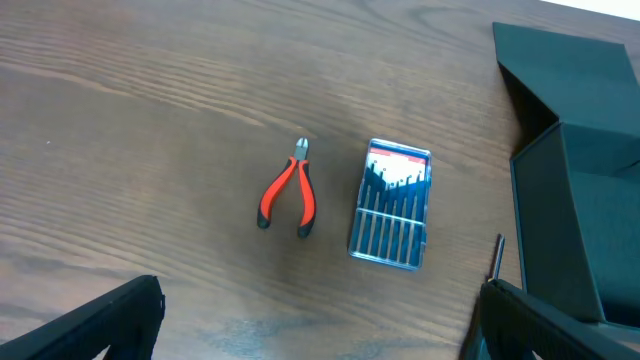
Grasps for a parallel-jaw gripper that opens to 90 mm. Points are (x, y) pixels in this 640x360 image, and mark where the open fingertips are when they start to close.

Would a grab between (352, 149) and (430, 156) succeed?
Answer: No

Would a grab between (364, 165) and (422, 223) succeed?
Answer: No

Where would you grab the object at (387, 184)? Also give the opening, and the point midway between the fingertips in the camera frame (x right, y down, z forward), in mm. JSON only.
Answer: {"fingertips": [[349, 191], [433, 210]], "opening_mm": 90, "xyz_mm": [72, 21, 341]}

